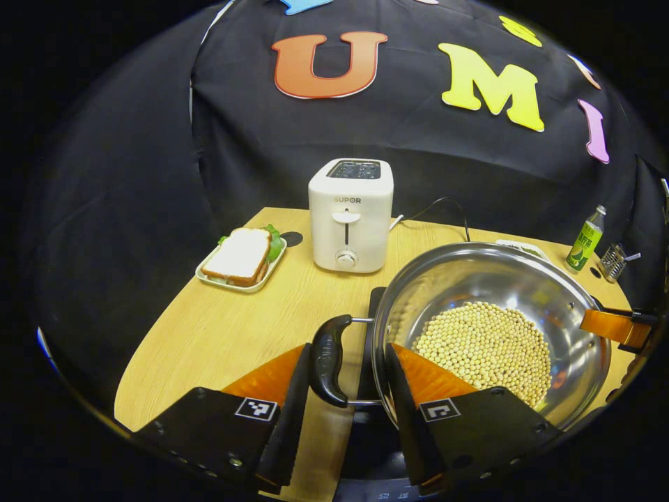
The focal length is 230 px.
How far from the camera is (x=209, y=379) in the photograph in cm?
22.0

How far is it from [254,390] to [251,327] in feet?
0.783

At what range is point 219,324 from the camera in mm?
300

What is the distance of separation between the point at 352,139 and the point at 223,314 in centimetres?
52.4

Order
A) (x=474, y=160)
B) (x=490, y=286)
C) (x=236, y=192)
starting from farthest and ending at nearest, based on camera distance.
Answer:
(x=236, y=192) > (x=474, y=160) > (x=490, y=286)

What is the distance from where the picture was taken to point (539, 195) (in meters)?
0.461

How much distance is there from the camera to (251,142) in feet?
1.738

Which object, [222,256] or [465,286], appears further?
[222,256]

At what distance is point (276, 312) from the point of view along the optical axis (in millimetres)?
331

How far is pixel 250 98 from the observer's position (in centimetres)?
43.9

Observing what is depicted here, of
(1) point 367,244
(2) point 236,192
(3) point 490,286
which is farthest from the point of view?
(2) point 236,192

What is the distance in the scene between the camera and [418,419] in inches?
2.42

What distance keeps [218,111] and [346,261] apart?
24.19 inches

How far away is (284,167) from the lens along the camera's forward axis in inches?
22.54

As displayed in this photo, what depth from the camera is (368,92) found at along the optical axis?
41.3 cm

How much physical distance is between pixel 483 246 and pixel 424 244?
0.267 metres

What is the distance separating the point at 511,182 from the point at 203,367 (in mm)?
871

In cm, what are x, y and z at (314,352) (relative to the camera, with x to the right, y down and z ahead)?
(-1.4, 7.5, 13.2)

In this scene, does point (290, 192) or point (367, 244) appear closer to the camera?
point (367, 244)

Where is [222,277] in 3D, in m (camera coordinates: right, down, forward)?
(-0.196, 0.050, 0.352)

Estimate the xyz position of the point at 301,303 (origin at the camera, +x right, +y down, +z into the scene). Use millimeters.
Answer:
(-55, 96, 348)

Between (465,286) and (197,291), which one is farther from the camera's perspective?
(197,291)

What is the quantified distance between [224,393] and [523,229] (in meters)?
0.852
